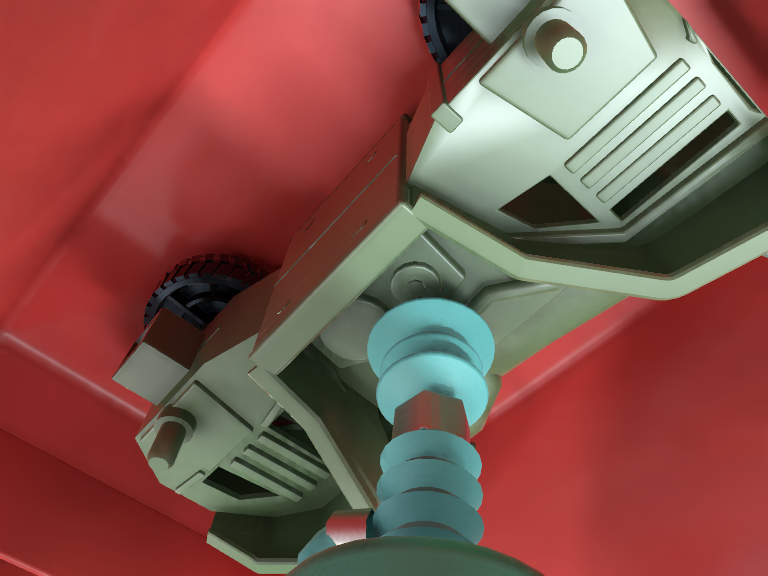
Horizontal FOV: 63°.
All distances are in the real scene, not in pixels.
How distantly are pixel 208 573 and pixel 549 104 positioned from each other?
170mm

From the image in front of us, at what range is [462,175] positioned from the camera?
0.381ft

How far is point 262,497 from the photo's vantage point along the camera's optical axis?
6.56 inches

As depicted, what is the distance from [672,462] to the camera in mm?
151

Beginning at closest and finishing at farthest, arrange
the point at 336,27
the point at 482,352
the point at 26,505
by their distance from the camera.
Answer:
the point at 482,352, the point at 336,27, the point at 26,505

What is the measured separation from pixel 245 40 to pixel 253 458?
0.101 metres

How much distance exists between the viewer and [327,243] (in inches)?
5.19

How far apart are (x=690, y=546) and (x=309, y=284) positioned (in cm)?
9.9

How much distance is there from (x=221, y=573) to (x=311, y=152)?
0.134 m

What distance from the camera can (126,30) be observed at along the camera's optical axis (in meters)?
0.073

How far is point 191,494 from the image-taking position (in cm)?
16.7

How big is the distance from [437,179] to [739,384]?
0.092 m

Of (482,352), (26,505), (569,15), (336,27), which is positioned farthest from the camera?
(26,505)

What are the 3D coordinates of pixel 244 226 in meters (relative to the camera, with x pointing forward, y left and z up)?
(0.175, 0.039, 0.017)

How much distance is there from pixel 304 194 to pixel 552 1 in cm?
8.7

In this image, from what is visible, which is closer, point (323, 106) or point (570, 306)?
point (570, 306)

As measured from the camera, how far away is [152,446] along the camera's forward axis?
0.463 feet

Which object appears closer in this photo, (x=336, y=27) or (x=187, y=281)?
(x=336, y=27)

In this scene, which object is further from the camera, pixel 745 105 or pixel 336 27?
pixel 336 27

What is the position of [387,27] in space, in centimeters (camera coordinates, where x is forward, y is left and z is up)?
(14.7, -0.1, 6.0)

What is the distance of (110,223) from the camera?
0.176 meters

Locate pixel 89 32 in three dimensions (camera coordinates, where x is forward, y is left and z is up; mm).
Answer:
(60, 28, 24)

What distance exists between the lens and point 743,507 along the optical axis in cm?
13.2
